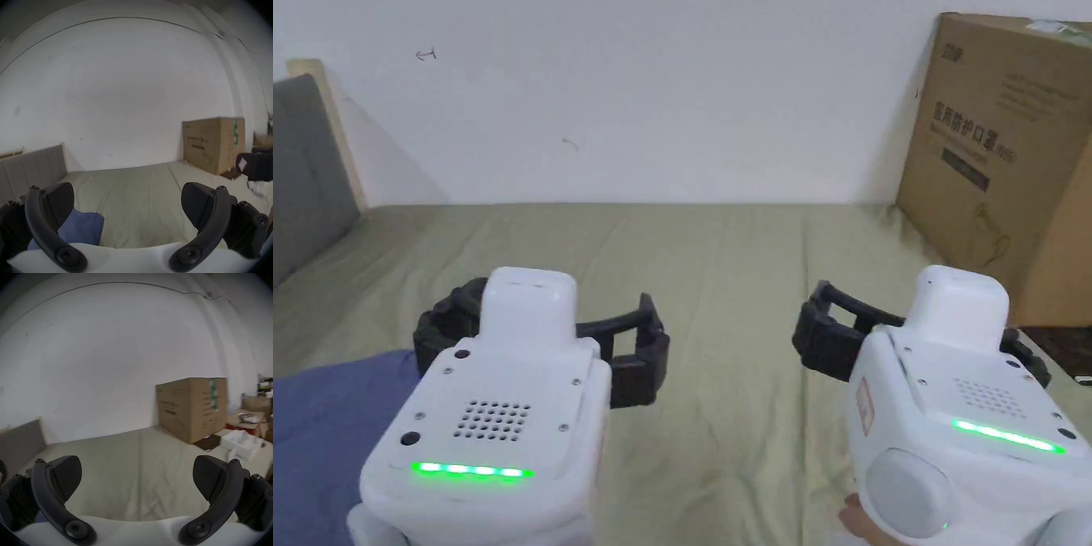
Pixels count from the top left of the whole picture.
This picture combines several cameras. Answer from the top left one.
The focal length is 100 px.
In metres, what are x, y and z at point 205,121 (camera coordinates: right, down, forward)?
(0.637, -0.132, 0.786)

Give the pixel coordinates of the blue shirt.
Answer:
[83, 228]

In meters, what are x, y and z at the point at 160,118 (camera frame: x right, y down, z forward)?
(0.289, -0.208, 1.182)

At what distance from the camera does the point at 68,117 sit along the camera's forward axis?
103.5 centimetres

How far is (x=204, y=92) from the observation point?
121.1cm

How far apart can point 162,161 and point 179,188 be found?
0.60 m

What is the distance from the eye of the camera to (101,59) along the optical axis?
1031 millimetres

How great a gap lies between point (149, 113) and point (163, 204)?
939 millimetres

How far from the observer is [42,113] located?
966 millimetres

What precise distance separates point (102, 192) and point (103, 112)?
2.726 feet

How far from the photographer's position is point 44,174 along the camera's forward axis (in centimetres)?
59.4

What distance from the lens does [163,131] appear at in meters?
1.19

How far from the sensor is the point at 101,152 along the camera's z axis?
3.633 ft

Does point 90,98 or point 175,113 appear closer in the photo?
point 90,98

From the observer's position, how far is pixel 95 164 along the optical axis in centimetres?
110.1

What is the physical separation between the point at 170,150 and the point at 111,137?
2.420ft
